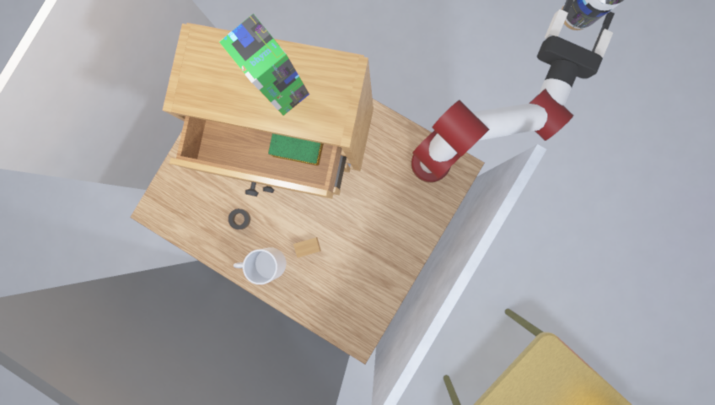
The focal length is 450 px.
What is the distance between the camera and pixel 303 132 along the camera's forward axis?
0.844 metres

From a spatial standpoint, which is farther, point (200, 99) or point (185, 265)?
point (185, 265)

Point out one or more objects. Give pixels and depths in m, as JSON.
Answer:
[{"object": "mug", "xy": [263, 265], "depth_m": 1.208}, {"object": "box", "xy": [266, 64], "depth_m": 0.647}, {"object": "sponge", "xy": [295, 149], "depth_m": 0.920}]

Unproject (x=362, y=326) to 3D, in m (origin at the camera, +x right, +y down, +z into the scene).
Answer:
(0.014, 0.326, 1.187)

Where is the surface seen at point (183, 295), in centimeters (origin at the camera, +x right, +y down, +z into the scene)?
(-58.3, 31.2, 151.7)

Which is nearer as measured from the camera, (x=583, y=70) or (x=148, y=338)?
(x=583, y=70)

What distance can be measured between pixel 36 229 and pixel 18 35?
90.9 cm

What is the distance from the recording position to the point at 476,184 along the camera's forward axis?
136.0 centimetres

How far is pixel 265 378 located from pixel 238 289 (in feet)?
2.201

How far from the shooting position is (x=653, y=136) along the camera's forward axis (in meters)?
1.898

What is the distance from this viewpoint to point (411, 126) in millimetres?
1206

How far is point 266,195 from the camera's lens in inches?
48.06

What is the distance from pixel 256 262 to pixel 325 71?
58.3 cm

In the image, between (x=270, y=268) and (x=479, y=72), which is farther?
(x=479, y=72)

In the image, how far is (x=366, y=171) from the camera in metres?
1.207

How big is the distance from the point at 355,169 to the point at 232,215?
1.149 feet

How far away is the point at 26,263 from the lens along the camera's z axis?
2040mm

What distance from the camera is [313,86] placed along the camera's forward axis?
0.848m
